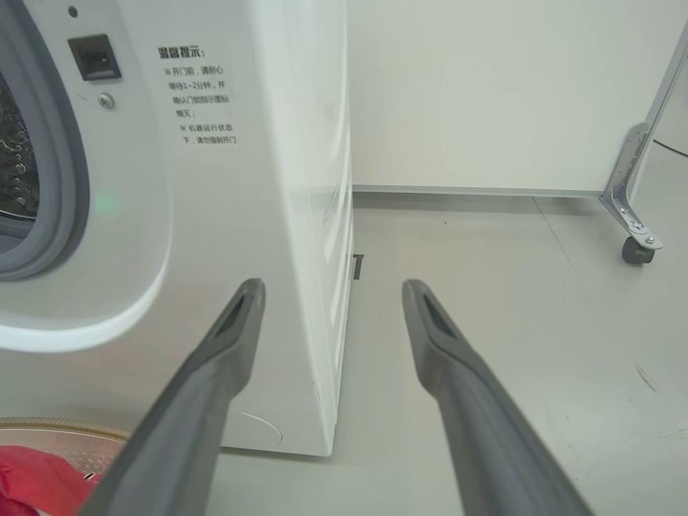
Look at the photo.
Where in the image do you see a white panel, and how far from the camera (in centimeters)?
Answer:
470,92, 70.1 cm
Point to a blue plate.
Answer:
not in frame
Give a pixel on the caster, and its distance along the optical axis in centimeters.
Answer:
636,251, 71.8 cm
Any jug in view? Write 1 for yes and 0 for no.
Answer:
0
